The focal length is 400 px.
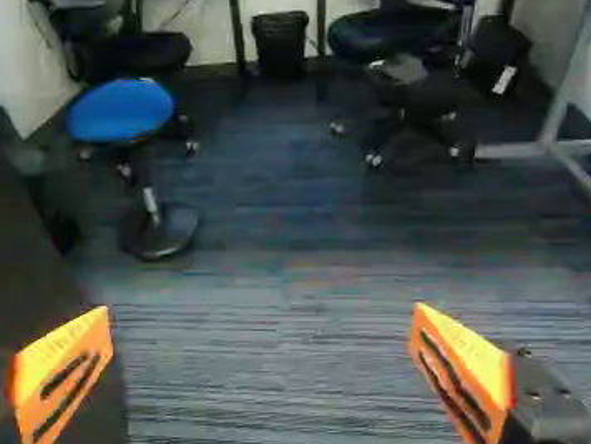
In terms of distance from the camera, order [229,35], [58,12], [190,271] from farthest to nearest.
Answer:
[229,35], [58,12], [190,271]

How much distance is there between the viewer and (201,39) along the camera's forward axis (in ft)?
9.12

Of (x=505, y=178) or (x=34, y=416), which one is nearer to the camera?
(x=34, y=416)

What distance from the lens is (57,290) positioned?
685mm

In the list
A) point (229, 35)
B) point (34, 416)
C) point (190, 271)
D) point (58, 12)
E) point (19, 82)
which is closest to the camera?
point (34, 416)

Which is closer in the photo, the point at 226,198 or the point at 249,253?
the point at 249,253

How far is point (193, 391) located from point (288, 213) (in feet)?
2.61

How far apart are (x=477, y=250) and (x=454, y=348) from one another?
4.506ft

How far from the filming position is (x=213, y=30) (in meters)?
2.75

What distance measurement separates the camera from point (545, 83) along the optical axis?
228.4 cm

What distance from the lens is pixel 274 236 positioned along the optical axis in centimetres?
149.5

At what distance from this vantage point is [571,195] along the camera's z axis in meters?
1.62

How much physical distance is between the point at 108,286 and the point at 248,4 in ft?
7.16

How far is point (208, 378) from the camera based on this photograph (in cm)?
105.0

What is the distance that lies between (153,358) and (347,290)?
62.8 cm

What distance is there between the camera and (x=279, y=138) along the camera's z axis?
6.952 ft

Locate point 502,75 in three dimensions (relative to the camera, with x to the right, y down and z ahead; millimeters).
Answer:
(1111, -796, 2272)

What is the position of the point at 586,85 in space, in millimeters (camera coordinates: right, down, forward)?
(1320, -622, 1936)

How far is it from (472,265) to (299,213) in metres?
0.64

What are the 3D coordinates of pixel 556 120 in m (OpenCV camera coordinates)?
(1.025, -0.401, 1.669)

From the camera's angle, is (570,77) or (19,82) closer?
(570,77)

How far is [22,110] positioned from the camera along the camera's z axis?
6.923 ft

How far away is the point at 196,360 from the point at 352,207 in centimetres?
86.3
